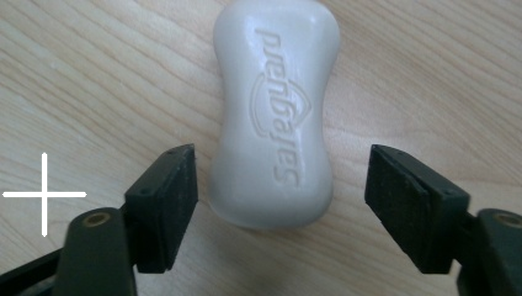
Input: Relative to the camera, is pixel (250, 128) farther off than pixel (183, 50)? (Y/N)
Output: N
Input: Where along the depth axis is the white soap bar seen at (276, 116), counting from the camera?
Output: ~10 cm
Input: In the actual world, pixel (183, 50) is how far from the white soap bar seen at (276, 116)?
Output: ~6 cm
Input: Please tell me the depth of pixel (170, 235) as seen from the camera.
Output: ~7 cm
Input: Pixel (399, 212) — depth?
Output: ~8 cm
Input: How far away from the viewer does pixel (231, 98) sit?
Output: ~10 cm
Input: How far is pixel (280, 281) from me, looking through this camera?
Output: ~13 cm
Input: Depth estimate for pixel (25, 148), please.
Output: ~12 cm
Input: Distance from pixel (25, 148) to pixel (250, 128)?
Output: ~11 cm
